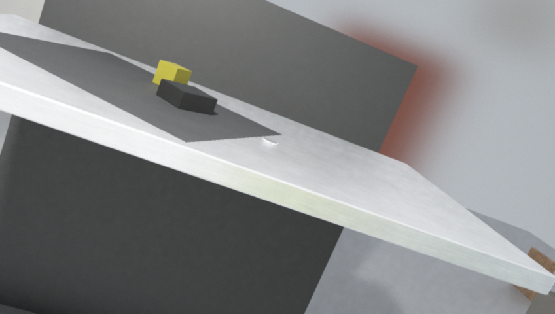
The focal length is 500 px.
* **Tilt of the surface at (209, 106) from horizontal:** 90 degrees
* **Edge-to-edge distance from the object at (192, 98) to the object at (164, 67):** 5.2 centimetres
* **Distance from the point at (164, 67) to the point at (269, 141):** 24.5 centimetres
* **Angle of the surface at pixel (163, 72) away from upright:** 0 degrees
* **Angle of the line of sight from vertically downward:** 78 degrees
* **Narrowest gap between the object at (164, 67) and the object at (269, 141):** 19.9 centimetres
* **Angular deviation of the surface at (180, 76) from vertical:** 0 degrees
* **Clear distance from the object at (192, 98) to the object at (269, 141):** 9.1 centimetres
